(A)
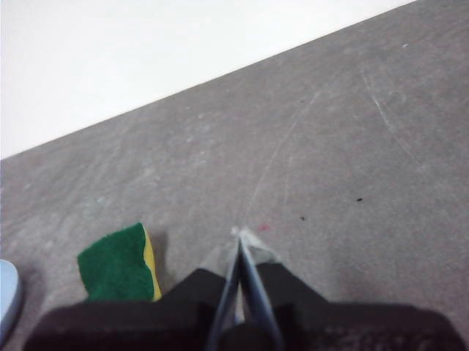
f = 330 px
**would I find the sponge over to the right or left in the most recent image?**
Left

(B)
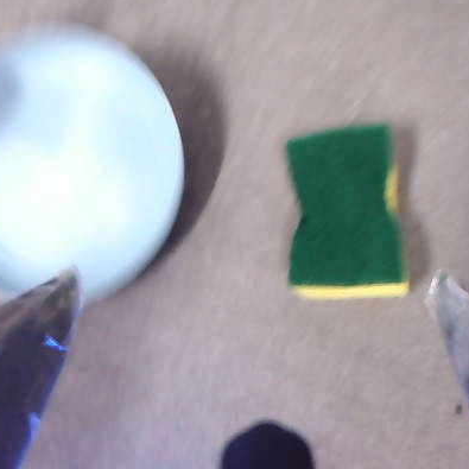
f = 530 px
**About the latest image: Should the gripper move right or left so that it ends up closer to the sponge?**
Right

